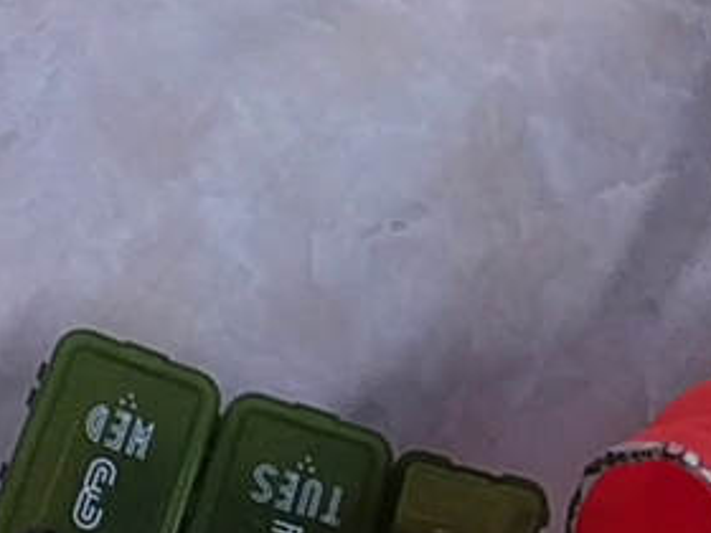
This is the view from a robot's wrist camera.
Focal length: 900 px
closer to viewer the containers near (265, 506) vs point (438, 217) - The containers near (265, 506).
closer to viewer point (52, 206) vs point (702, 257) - Point (52, 206).
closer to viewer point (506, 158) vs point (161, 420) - Point (161, 420).
